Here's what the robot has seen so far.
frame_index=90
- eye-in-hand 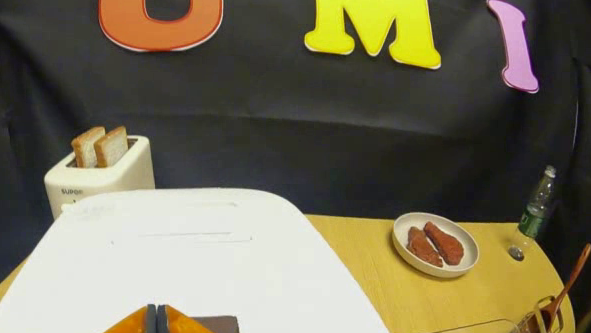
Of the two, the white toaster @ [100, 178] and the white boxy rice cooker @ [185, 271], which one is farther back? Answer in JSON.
{"answer": "white toaster"}
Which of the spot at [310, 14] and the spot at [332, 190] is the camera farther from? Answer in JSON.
{"answer": "spot at [332, 190]"}
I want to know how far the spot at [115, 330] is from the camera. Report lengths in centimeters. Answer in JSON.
{"answer_cm": 9.8}
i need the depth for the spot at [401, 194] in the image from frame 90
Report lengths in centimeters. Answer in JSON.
{"answer_cm": 80.4}
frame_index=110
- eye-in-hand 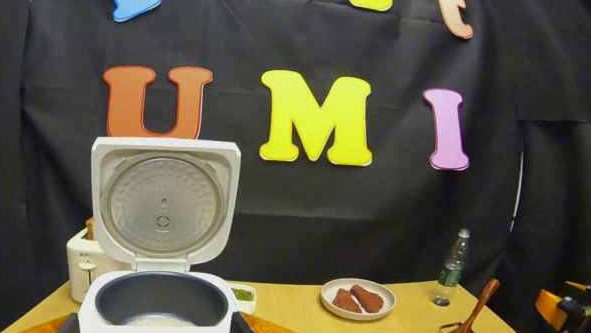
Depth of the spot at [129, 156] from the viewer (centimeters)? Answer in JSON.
{"answer_cm": 41.3}
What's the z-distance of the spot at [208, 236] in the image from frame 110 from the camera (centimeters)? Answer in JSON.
{"answer_cm": 49.7}
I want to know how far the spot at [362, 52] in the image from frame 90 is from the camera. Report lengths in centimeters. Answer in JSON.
{"answer_cm": 68.3}
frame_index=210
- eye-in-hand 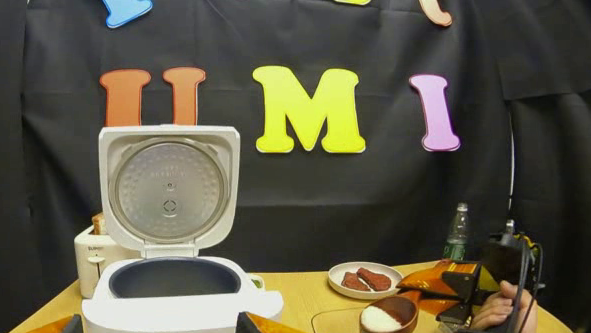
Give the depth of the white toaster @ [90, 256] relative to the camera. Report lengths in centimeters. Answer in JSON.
{"answer_cm": 49.8}
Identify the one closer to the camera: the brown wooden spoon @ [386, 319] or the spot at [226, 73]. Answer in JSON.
{"answer": "brown wooden spoon @ [386, 319]"}
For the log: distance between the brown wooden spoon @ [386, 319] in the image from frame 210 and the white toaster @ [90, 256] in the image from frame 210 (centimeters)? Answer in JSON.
{"answer_cm": 53.7}
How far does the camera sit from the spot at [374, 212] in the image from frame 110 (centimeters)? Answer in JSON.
{"answer_cm": 96.6}
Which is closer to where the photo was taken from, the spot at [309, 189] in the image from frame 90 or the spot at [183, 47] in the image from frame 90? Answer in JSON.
{"answer": "spot at [183, 47] in the image from frame 90"}
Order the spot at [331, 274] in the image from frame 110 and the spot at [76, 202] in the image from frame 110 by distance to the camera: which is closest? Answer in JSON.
{"answer": "spot at [76, 202] in the image from frame 110"}
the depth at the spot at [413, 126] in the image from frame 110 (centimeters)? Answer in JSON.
{"answer_cm": 99.8}
